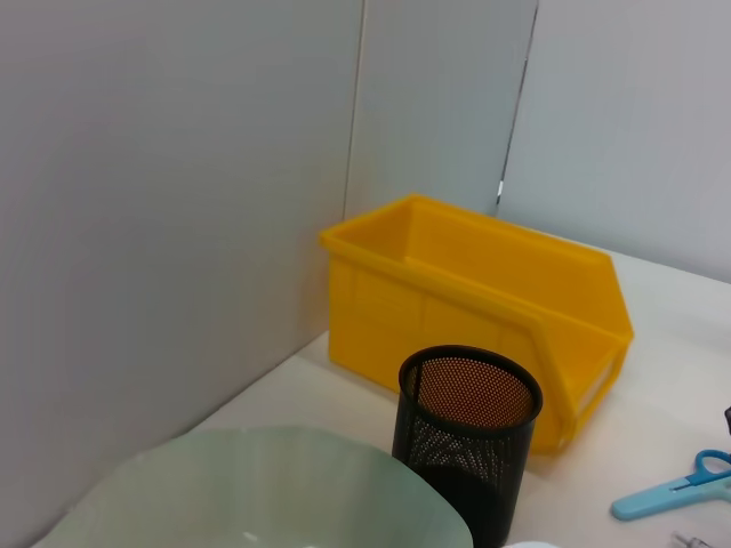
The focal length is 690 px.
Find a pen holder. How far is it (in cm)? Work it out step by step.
Position in the image: (467, 438)
Opposite edges: (395, 427), (525, 460)
Size in the image = sqrt((525 - 395)^2 + (460 - 427)^2) = 134 px
Physical size ≈ 7.6 cm
Depth = focal length * physical size / size in the image = 690 * 7.6 / 134 = 39.1 cm
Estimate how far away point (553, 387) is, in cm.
46.1
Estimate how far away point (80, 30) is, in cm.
32.9
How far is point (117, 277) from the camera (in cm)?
39.9
